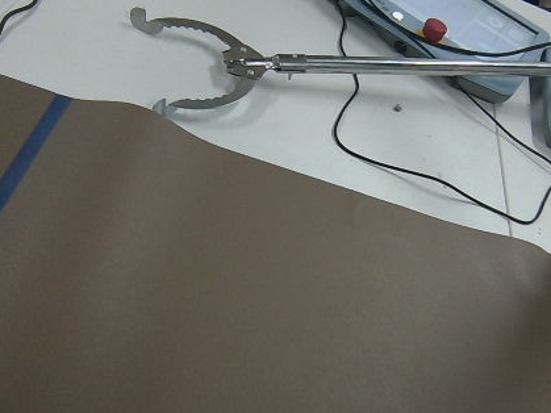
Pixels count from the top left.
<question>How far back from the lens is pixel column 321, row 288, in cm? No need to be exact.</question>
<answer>36 cm</answer>
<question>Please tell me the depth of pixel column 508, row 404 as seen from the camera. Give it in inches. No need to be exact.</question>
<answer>14 in</answer>
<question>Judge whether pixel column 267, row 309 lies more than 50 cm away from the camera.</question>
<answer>No</answer>
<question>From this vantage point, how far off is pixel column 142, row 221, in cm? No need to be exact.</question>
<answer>36 cm</answer>
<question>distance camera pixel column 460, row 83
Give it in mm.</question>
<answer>754 mm</answer>
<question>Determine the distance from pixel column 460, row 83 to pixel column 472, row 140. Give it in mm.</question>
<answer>91 mm</answer>
